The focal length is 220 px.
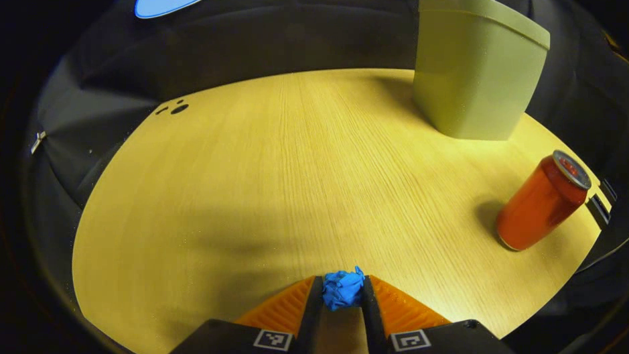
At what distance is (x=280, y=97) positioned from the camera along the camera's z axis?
0.440m

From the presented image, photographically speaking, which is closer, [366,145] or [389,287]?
[389,287]

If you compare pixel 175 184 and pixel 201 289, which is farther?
pixel 175 184

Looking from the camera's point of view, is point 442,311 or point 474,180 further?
point 474,180

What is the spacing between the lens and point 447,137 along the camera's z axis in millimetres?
303

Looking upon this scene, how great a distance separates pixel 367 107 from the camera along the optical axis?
382 mm

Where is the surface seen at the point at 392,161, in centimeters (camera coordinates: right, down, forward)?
(10.0, -2.4, 26.4)

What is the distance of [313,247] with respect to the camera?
0.606 feet

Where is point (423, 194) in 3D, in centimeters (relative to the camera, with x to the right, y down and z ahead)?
(12.2, 2.2, 21.9)

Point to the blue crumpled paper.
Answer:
[343,287]

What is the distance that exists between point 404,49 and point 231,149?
0.591 meters

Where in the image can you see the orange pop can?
[542,202]

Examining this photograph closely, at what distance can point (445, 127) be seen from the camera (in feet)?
0.973

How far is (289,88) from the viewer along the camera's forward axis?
47.9 cm

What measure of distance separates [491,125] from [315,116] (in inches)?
12.33

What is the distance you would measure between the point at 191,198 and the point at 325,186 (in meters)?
0.170

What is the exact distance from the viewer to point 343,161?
0.269 metres

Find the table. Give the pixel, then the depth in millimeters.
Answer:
(284, 165), 271 millimeters

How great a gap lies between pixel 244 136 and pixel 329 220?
220mm

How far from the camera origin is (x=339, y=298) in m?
0.110
